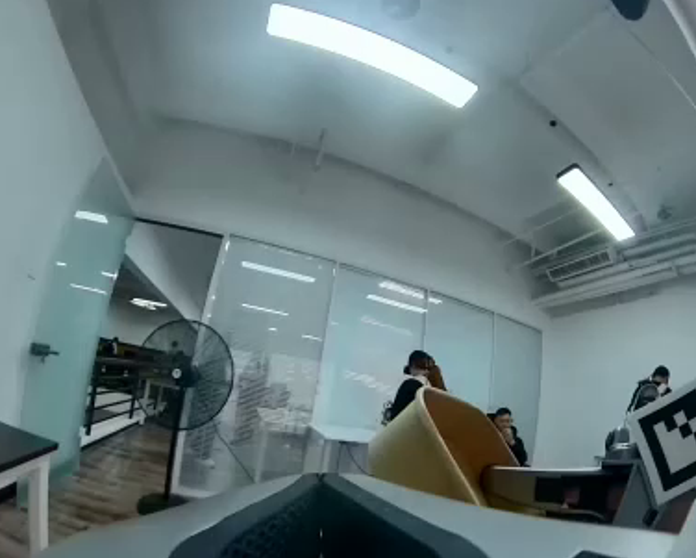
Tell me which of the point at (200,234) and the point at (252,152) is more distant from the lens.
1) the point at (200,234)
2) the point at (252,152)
2)

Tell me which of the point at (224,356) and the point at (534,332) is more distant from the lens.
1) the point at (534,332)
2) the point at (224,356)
1)

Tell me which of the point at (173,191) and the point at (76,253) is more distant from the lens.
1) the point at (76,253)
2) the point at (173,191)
2)

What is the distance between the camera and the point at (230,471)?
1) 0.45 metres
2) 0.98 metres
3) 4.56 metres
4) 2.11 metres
4)

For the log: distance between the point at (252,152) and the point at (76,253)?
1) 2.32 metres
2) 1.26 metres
1)

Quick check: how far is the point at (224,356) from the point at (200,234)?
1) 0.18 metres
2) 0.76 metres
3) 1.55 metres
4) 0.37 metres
3)

